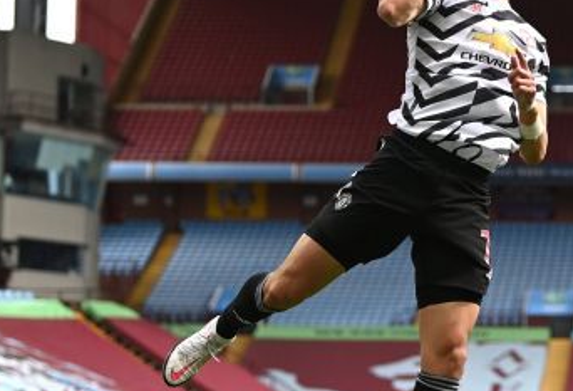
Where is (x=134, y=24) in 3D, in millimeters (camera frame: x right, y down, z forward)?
(-5131, -5801, 62945)

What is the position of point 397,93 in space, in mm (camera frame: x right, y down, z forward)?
(3572, -3281, 58991)

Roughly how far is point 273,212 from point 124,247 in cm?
499

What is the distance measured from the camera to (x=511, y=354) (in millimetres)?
52160

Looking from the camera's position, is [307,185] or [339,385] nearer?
[339,385]

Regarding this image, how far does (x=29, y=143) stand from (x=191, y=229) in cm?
905

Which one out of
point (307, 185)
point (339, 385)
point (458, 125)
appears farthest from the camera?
point (307, 185)

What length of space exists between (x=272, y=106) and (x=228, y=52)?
10.7 ft

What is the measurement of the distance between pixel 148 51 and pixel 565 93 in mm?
14266

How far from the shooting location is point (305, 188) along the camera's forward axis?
6036 centimetres

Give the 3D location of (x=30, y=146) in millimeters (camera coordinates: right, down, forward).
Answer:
(-7248, -1385, 53021)

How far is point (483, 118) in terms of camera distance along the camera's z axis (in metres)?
7.22

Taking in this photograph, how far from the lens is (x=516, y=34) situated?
7.36 m

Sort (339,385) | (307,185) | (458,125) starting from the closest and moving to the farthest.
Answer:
1. (458,125)
2. (339,385)
3. (307,185)

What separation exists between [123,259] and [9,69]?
902 cm

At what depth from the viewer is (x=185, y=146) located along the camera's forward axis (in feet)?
193

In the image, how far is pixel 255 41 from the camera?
6266 centimetres

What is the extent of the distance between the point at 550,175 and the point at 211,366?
12.9 m

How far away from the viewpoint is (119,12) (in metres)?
61.1

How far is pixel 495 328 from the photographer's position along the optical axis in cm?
5356

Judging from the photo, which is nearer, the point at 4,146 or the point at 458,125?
the point at 458,125

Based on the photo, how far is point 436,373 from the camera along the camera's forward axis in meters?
7.16
